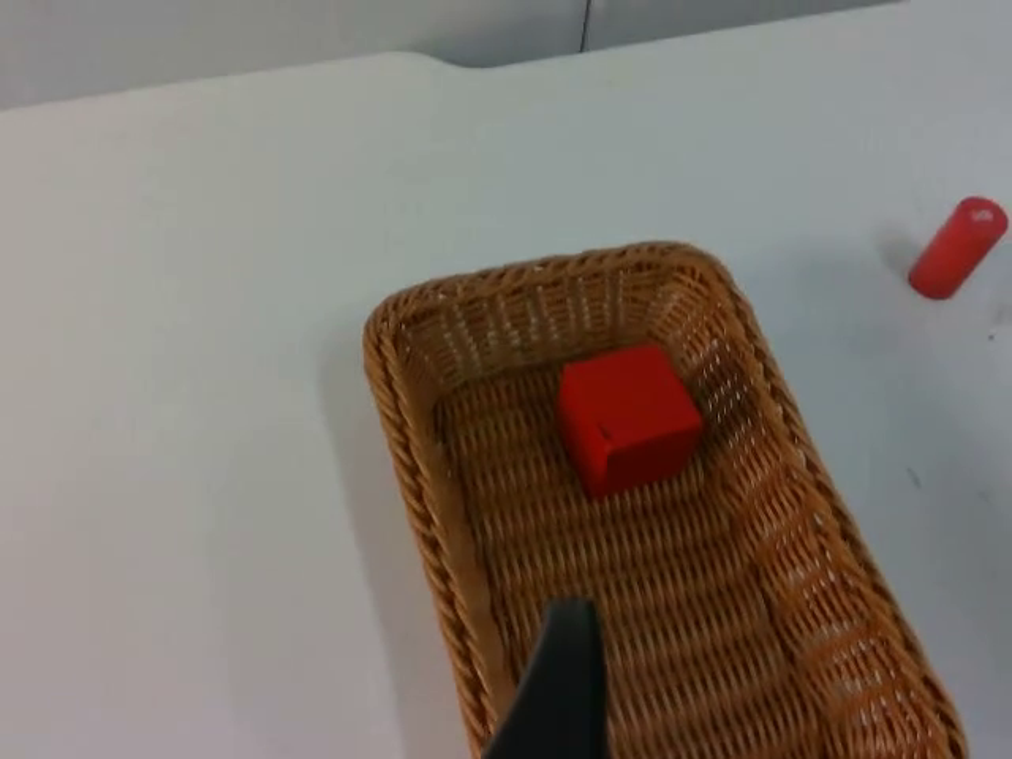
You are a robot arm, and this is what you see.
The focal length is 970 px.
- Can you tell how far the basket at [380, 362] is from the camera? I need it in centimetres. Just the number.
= 44.8
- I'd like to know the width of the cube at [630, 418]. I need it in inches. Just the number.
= 2.6
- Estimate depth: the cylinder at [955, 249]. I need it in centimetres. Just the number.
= 54.0
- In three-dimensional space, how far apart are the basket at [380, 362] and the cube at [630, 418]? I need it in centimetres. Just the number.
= 11.8
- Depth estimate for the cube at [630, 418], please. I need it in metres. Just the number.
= 0.439
